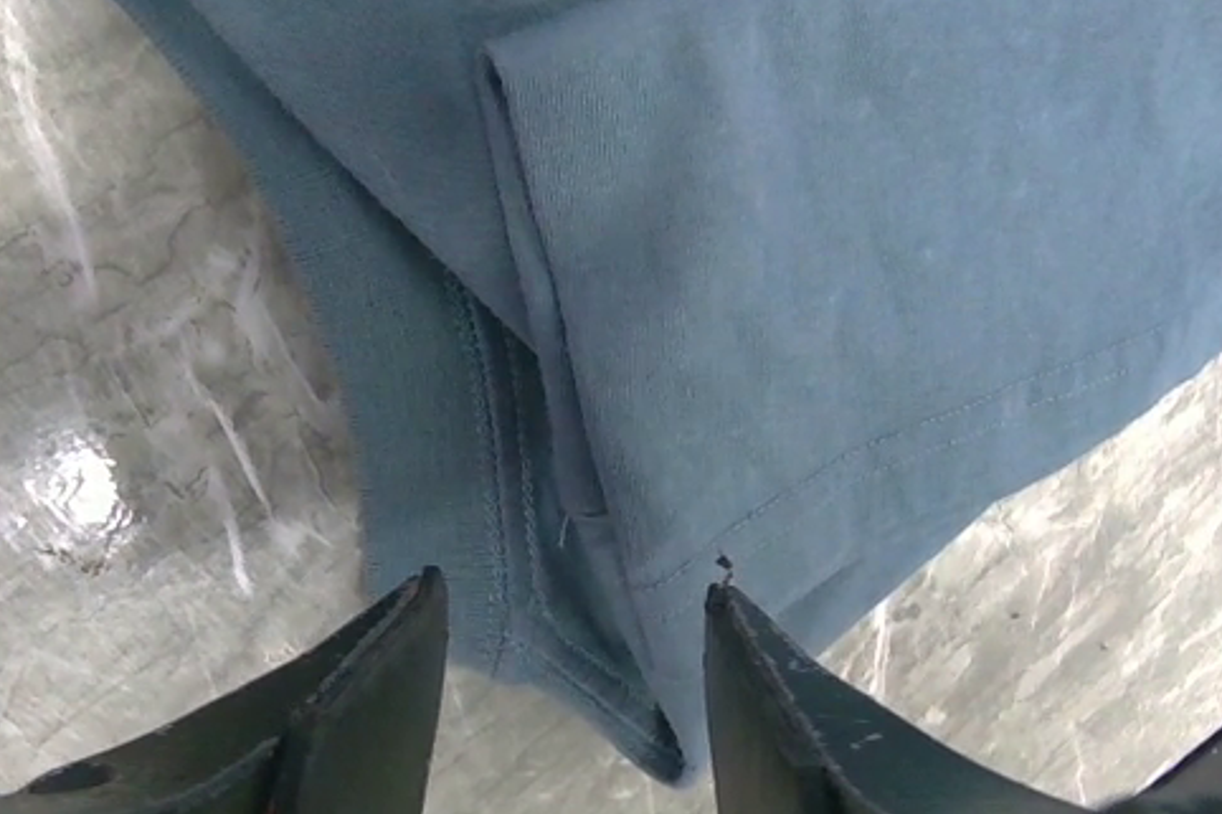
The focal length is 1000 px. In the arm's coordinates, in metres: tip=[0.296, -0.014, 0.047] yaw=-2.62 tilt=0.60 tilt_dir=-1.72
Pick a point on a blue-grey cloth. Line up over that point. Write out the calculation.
Blue-grey cloth: pixel (744, 214)
Going straight down, the gripper lands at: (513, 522)
Error right in the picture ≈ 0.035 m
Error up in the picture ≈ 0.053 m
Picture right, in the arm's axes = (cos(yaw), sin(yaw)) = (cos(-2.62), sin(-2.62)) = (-0.867, -0.498)
Picture up, in the arm's axes = (-sin(yaw), cos(yaw)) = (0.498, -0.867)
Move = error right · picture right + error up · picture up = 0.035 · (-0.867, -0.498) + 0.053 · (0.498, -0.867) = (-0.004, -0.063) m
Goal = tip + move = (0.296, -0.014) + (-0.004, -0.063) = (0.292, -0.077) m
Length of the move = √((-0.004)² + (-0.063)²) = 0.063 m
Lined up before the move (within 0.02 m)? 0.063 ≥ 0.02, so no
